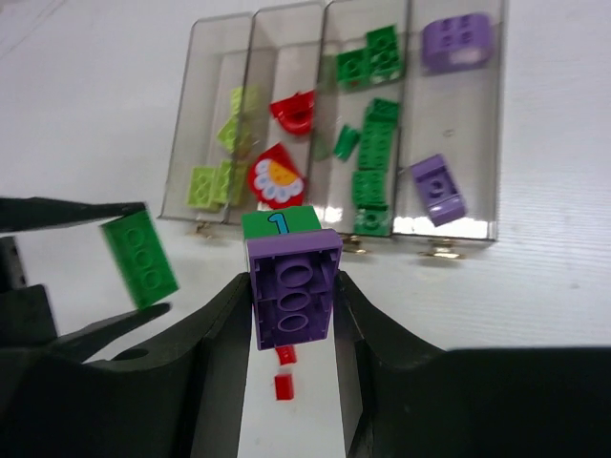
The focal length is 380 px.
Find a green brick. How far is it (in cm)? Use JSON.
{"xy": [132, 239], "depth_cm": 25.3}
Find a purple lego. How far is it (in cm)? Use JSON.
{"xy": [293, 266], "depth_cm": 14.1}
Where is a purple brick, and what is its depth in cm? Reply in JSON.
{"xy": [456, 43], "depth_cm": 33.3}
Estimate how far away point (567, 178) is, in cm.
32.6
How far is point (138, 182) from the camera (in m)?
0.489
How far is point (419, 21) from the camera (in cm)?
37.3
